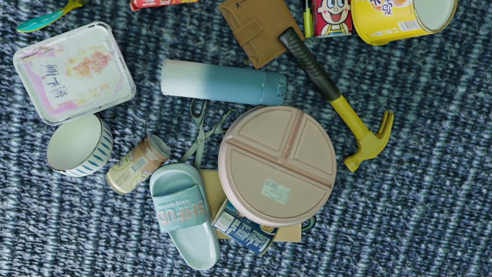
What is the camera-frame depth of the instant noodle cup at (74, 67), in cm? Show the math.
Edge pixels: (26, 91), (122, 55)
Actual size parallel to the image plane: about 17.9 cm
Size in pixels = sqrt((122 - 26)^2 + (91 - 55)^2) = 103 px
Focal length: about 350 px
Depth = focal length * actual size / size in pixels = 350 * 17.9 / 103 = 60.8 cm
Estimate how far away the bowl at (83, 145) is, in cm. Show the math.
Edge pixels: (47, 146), (112, 146)
Actual size parallel to the image plane: about 11.7 cm
Size in pixels = 112 - 47 = 65 px
Depth = focal length * actual size / size in pixels = 350 * 11.7 / 65 = 63.0 cm
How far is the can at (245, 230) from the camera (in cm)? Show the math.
Edge pixels: (217, 211), (272, 243)
Actual size parallel to the image plane: about 11.7 cm
Size in pixels = sqrt((272 - 217)^2 + (243 - 211)^2) = 64 px
Depth = focal length * actual size / size in pixels = 350 * 11.7 / 64 = 64.0 cm
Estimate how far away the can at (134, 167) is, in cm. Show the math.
Edge pixels: (112, 188), (164, 142)
Actual size parallel to the image plane: about 13.0 cm
Size in pixels = sqrt((164 - 112)^2 + (188 - 142)^2) = 69 px
Depth = focal length * actual size / size in pixels = 350 * 13.0 / 69 = 65.9 cm
